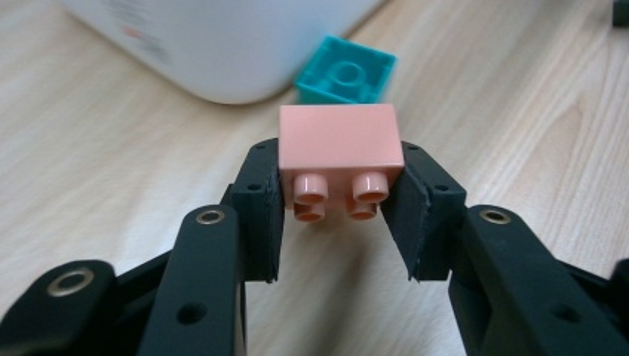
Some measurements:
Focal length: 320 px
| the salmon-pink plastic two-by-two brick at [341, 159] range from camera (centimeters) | 8.8 |
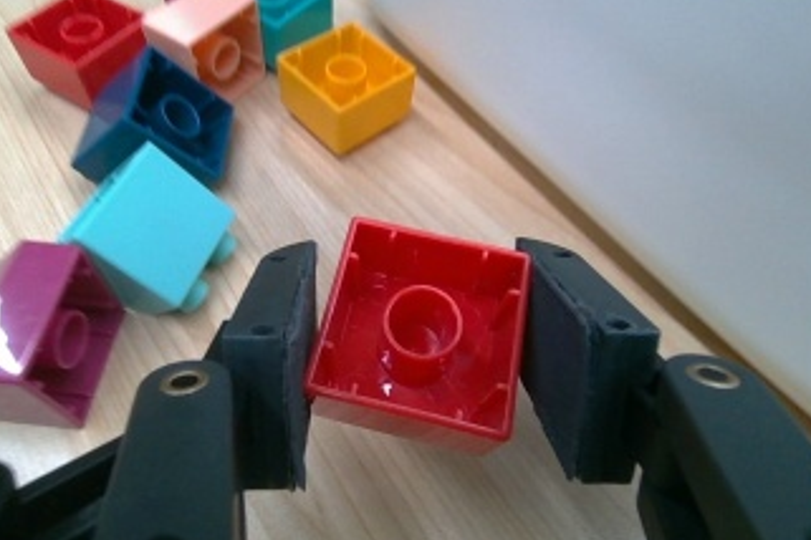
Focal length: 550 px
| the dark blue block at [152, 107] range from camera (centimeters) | 16.2 |
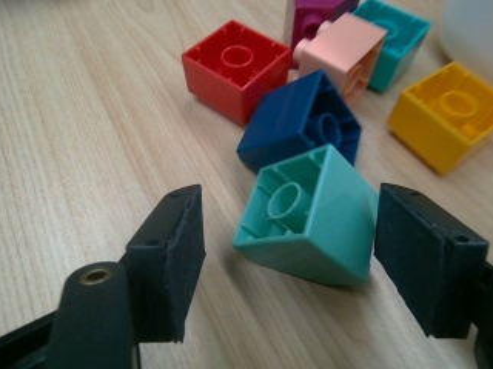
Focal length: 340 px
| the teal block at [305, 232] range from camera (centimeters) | 7.4 |
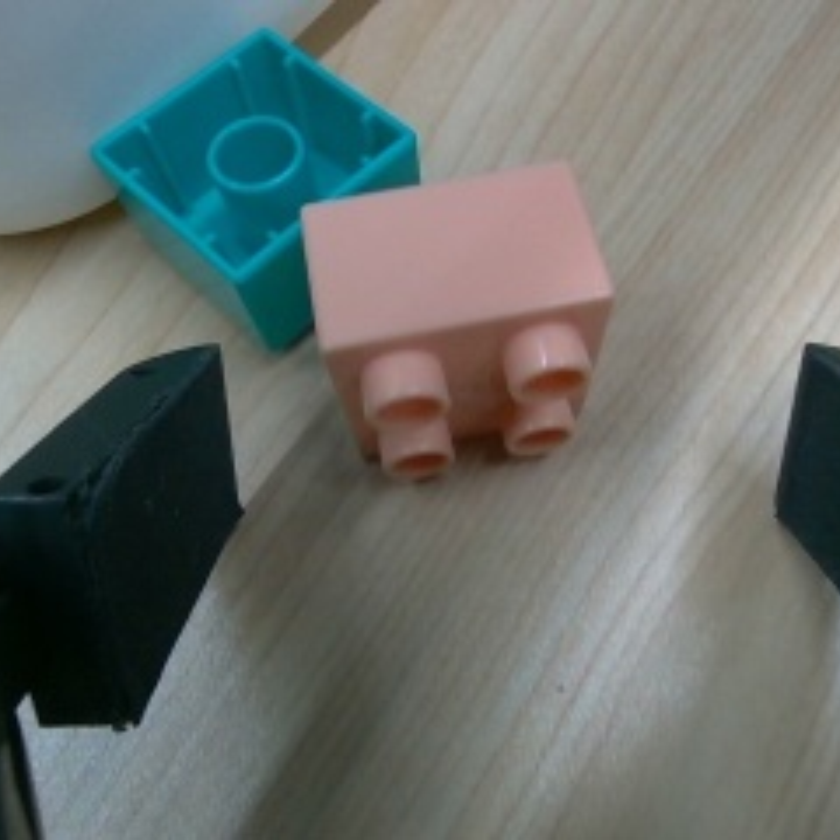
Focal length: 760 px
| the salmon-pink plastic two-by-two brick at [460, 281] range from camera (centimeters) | 8.1 |
